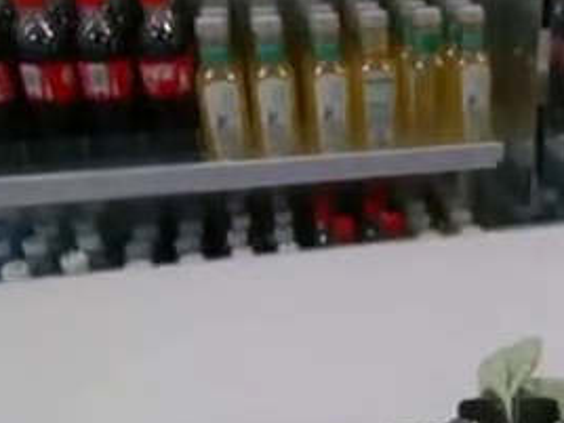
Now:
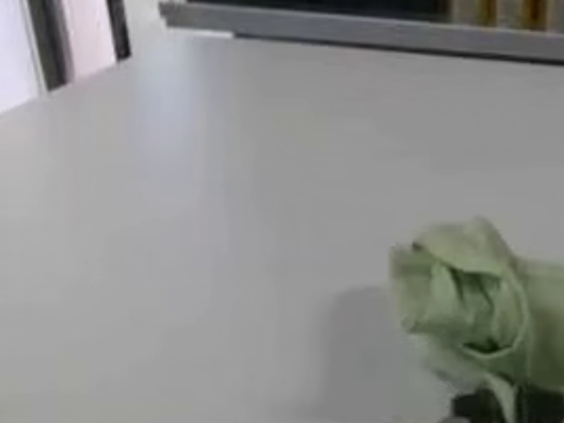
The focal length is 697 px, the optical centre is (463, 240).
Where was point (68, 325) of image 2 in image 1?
out of view
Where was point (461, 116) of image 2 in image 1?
[318, 365]
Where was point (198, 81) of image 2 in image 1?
out of view
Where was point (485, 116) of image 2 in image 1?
[344, 356]
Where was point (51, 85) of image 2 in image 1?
out of view
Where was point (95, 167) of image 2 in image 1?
out of view
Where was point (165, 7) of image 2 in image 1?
out of view
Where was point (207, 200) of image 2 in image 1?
out of view
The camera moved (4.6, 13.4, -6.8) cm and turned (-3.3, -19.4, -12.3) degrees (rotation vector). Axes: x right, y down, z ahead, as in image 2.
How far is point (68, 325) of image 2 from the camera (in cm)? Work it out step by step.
Same point in image 1: out of view, so can't triangulate
Depth by eye ≈ 26.3 cm
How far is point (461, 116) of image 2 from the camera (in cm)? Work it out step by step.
Same point in image 1: (318, 365)
Lens distortion: small
Corrected for the turn = (318, 365) rotated by (3.3, 19.4, 12.3) degrees = (537, 314)
Shift in y = 314 - 116 = 198 px
Pixels from centre = 314 - 240 = 74 px
Depth = (focal length · move down - pixels from centre · move ahead) / shift = (697 · 13.4 - 74 · (-6.8)) / 198 = (9339.8 - (-503.2)) / 198 = 9843 / 198 = 49.7 cm
